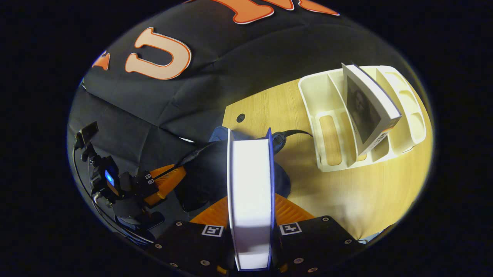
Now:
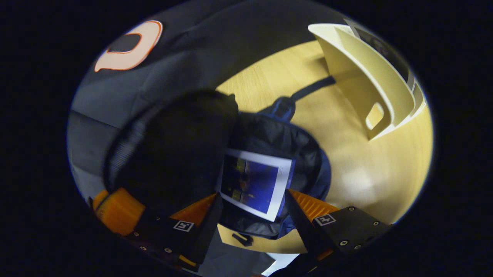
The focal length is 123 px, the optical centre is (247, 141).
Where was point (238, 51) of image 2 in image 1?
[252, 81]
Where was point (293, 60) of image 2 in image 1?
[294, 95]
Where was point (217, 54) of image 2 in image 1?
[236, 82]
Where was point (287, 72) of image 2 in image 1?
[286, 105]
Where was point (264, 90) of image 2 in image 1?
[265, 118]
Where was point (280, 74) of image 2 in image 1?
[280, 107]
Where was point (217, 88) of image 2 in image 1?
[233, 104]
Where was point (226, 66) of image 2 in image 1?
[242, 91]
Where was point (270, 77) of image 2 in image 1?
[273, 107]
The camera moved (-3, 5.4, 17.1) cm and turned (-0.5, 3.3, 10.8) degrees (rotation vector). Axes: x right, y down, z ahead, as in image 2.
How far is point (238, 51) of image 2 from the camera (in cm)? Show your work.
Same point in image 1: (252, 81)
Lens distortion: too large to triangulate
Estimated depth ≈ 32.8 cm
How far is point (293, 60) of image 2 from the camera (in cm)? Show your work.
Same point in image 1: (294, 95)
Lens distortion: too large to triangulate
Estimated depth ≈ 31.8 cm
